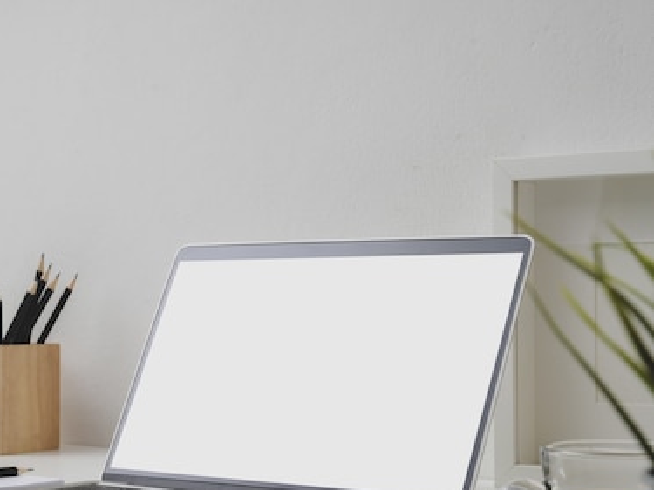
Query: Let me check the distance from the laptop screen bezel @ (335, 253) to the laptop @ (292, 408). Answer in metres.
Result: 0.11 metres or so.
Query: What's the depth to the laptop screen bezel? Answer in metres.
Result: Roughly 1.30 metres.
